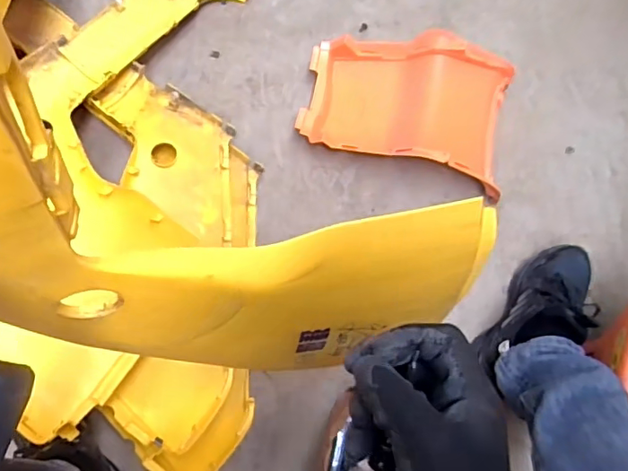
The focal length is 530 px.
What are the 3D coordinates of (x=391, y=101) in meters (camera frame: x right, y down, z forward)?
(0.130, -0.231, 0.954)

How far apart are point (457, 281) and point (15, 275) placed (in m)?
0.35

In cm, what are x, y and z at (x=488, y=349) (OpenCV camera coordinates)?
(25.3, 16.9, 81.3)

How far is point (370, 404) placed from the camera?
0.965 ft

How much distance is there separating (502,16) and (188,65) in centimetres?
60.7

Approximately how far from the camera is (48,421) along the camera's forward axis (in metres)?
0.62

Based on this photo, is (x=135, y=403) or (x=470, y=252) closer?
(x=470, y=252)

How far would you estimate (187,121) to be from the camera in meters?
0.86

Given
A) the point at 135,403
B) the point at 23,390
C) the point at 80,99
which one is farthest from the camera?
the point at 80,99

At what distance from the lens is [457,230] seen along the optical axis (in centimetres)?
43.3

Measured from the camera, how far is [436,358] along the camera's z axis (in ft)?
1.03

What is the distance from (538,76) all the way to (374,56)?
32.8 centimetres

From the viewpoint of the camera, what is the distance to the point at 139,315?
1.267ft

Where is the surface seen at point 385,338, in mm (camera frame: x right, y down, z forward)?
(41, 61, 317)

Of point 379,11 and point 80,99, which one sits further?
point 379,11

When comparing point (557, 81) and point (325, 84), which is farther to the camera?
point (557, 81)

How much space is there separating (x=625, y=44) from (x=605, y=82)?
0.260 ft

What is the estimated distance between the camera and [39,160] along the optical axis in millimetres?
225

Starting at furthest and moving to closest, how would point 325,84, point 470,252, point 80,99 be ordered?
point 325,84, point 80,99, point 470,252

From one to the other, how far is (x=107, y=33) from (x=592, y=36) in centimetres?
88.2

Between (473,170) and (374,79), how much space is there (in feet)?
0.77

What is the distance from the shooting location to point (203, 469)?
68.6 cm

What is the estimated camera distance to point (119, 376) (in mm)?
671
